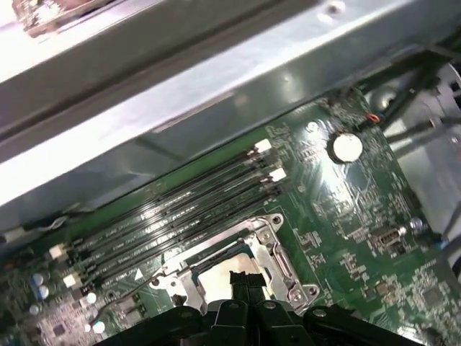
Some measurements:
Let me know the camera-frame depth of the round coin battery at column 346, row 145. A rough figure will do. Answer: 20 centimeters.
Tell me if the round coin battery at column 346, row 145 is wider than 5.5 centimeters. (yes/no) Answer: No.
